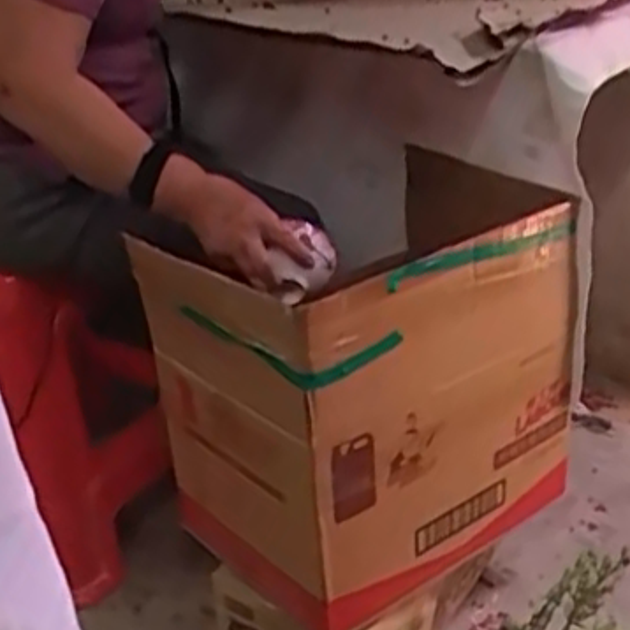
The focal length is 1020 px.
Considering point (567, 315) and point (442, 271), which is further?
point (567, 315)

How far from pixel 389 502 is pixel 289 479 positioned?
0.381 feet

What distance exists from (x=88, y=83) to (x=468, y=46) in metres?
0.431

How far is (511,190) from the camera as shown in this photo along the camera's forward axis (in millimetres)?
1290

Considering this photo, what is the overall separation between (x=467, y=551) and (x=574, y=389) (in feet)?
0.827

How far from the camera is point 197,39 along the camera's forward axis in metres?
1.577

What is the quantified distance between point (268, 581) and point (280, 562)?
2.33 inches

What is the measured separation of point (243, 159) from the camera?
1.622 m

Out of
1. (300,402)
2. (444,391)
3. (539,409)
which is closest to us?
(300,402)

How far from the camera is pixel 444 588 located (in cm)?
127.2

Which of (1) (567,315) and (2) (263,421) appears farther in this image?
(1) (567,315)

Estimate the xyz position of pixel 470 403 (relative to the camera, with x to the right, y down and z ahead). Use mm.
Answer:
(176, 100, 1146)

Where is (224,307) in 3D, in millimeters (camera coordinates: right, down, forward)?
(-93, -8, 1055)

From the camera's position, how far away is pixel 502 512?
1285mm

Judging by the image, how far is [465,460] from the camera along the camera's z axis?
3.894ft

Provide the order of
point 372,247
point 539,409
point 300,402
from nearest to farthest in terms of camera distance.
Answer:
point 300,402
point 539,409
point 372,247

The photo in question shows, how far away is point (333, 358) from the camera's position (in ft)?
3.328

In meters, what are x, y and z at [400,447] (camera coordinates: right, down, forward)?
(0.092, 0.144, 1.099)

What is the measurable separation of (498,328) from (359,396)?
0.675 feet

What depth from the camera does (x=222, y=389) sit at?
1138 mm

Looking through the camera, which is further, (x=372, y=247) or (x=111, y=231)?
(x=372, y=247)

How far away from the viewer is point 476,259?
1092 mm

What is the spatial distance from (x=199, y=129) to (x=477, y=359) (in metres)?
0.750
